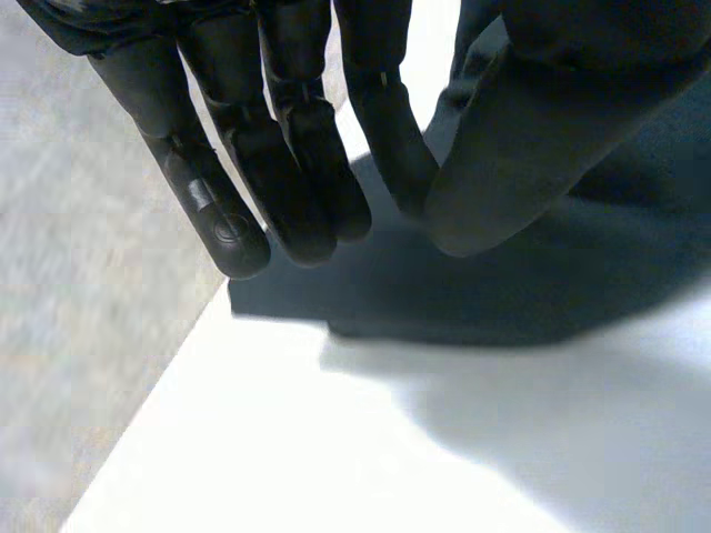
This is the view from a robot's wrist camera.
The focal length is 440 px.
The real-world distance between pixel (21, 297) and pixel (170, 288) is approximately 6.6 in.
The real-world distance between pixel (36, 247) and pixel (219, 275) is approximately 8.7 in.
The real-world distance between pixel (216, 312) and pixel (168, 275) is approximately 3.6 in.
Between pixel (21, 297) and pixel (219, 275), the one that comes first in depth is pixel (21, 297).
